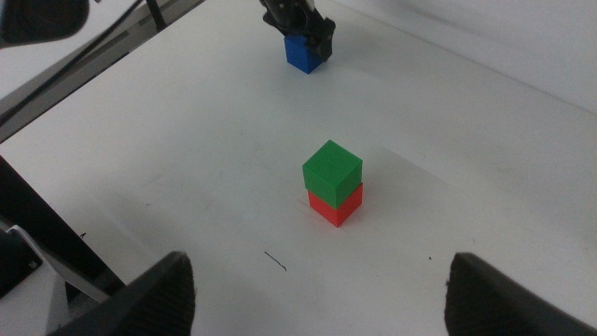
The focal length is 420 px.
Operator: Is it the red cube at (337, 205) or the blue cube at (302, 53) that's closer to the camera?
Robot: the red cube
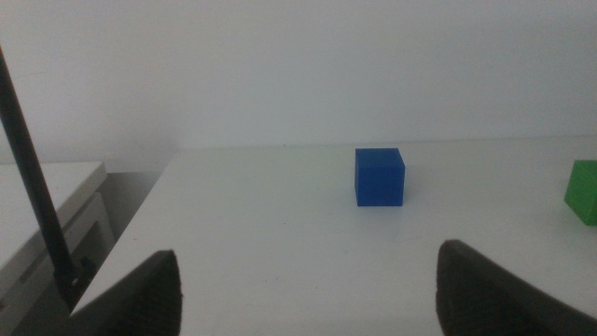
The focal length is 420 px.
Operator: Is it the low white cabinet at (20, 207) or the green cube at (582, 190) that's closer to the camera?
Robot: the green cube
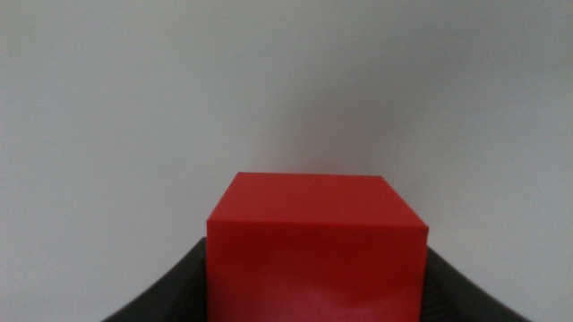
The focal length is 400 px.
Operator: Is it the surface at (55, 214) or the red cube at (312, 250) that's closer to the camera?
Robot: the red cube at (312, 250)
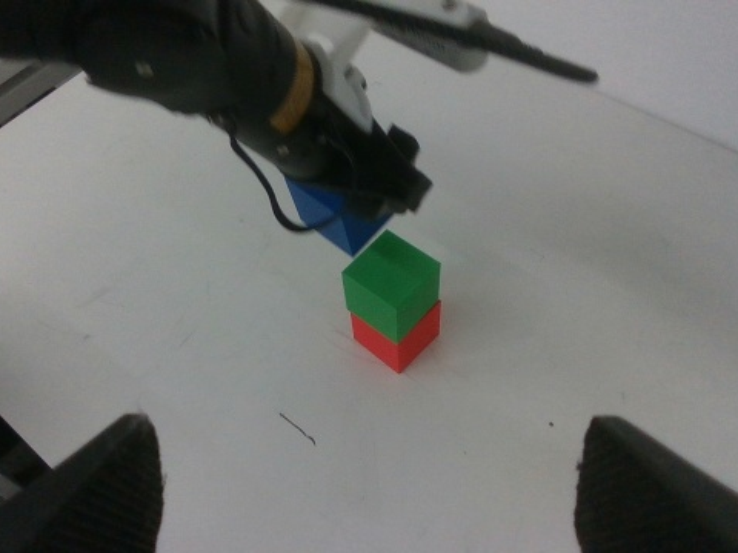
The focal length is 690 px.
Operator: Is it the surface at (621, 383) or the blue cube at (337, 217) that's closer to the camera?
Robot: the blue cube at (337, 217)
